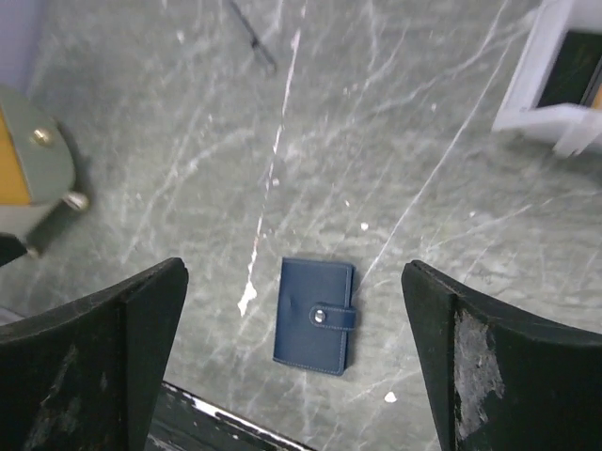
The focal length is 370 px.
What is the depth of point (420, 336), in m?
0.13
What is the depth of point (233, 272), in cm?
41.7
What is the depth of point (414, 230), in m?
0.34
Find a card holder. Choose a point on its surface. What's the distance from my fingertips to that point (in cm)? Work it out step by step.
Where the fingertips would meet: pixel (300, 264), depth ≈ 14.9 cm
Card holder: pixel (316, 314), depth ≈ 34.8 cm
Ahead = object depth − fingertip depth = 34.8 − 14.9 = 19.9 cm
Right of the fingertips ≈ 1.1 cm
Down from the fingertips ≈ 6.9 cm
Total distance = √(ahead² + right² + down²) = √(19.9² + 1.1² + 6.9²) = 21.1 cm
